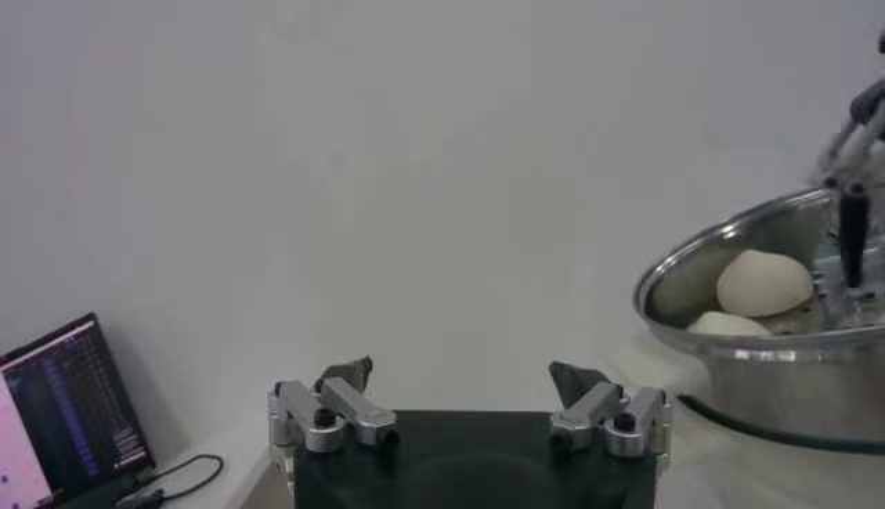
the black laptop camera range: 68.4 cm
